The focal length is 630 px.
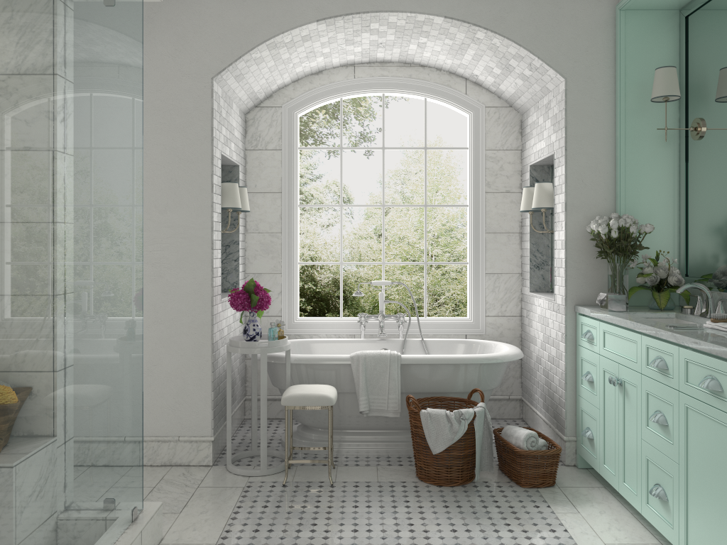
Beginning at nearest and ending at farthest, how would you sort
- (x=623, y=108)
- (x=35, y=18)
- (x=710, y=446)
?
(x=35, y=18) → (x=710, y=446) → (x=623, y=108)

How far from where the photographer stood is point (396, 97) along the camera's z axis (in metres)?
10.8

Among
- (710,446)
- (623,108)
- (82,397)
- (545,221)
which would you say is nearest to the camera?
(82,397)

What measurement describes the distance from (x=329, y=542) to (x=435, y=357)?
1631mm

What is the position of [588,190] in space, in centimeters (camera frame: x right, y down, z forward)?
(159, -39, 446)

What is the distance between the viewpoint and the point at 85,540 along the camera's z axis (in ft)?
8.47

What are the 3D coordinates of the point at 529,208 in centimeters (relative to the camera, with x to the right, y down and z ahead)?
(136, -31, 514)

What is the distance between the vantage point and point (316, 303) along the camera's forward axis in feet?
35.3

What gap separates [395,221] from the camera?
10767 millimetres

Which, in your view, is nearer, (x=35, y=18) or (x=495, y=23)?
(x=35, y=18)

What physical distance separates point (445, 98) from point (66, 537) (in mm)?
4475

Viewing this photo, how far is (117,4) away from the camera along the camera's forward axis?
9.57 feet

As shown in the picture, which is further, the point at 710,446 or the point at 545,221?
the point at 545,221

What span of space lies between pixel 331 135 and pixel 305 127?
0.47 meters

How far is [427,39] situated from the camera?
4.96m

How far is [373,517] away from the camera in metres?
3.61

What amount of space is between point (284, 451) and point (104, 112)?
2.99m

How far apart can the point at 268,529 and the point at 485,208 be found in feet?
10.9

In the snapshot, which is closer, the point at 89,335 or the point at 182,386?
the point at 89,335

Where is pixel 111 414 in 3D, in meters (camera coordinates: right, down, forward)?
(-1.14, 0.76, 2.84)

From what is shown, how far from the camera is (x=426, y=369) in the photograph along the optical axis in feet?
15.1

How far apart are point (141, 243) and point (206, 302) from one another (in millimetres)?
1286

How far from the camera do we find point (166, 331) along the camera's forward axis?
4455 mm
